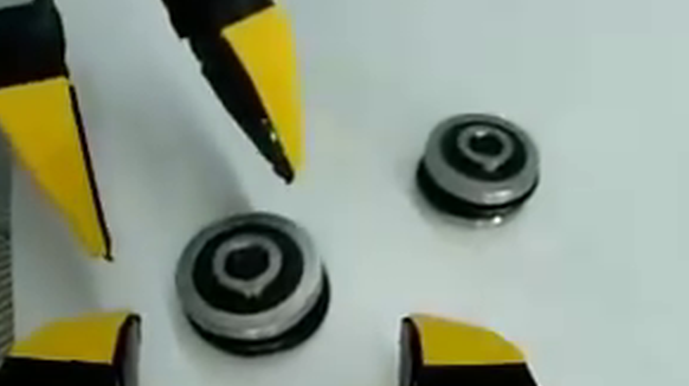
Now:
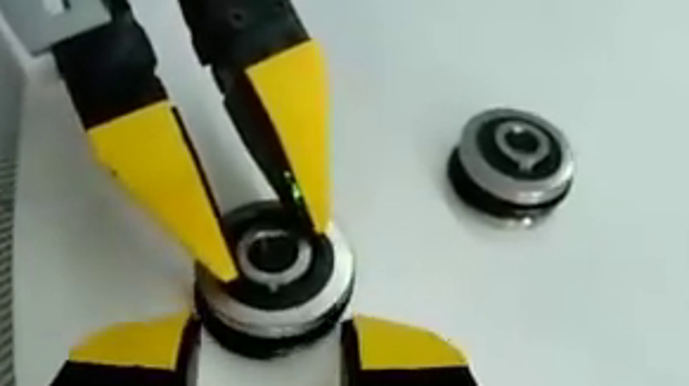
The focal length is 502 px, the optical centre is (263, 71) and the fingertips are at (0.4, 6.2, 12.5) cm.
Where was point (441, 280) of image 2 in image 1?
[412, 280]
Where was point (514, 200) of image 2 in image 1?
[481, 201]
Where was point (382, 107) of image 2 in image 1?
[351, 119]
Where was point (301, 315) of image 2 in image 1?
[274, 317]
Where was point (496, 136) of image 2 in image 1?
[459, 141]
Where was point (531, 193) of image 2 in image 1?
[498, 193]
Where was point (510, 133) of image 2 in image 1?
[473, 138]
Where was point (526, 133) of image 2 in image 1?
[490, 136]
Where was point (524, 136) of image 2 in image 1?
[487, 139]
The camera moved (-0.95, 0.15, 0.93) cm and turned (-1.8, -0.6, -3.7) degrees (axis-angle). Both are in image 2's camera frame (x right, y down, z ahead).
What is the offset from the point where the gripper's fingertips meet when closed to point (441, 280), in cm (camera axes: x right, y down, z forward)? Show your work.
In image 1: (412, 280)
Lens distortion: too large to triangulate
Estimated depth: about 13.3 cm
Right of the camera: about 5.3 cm
Down from the camera: about 6.2 cm
From the fingertips = (right, down, depth) - fingertips = (5.3, 6.2, 13.3) - (0.4, 6.2, 12.5) = (4.9, 0.0, 0.8) cm
If I closed now, would that point be between the fingertips? maybe
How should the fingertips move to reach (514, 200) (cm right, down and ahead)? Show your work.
In image 1: (481, 201)
Lens distortion: too large to triangulate
Estimated depth: about 13.8 cm
Right of the camera: about 7.8 cm
Down from the camera: about 4.0 cm
From the fingertips = (right, down, depth) - fingertips = (7.8, 4.0, 13.8) - (0.4, 6.2, 12.5) = (7.4, -2.2, 1.3) cm
If I closed now, would that point be between the fingertips? no
